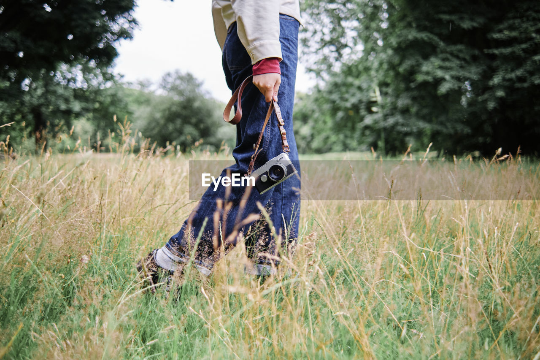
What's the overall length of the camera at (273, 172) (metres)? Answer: ~0.14 m
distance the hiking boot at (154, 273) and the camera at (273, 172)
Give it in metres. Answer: ~0.51 m
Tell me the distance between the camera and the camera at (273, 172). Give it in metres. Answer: ~1.19 m
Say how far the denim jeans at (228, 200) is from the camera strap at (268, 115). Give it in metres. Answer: ~0.31 m
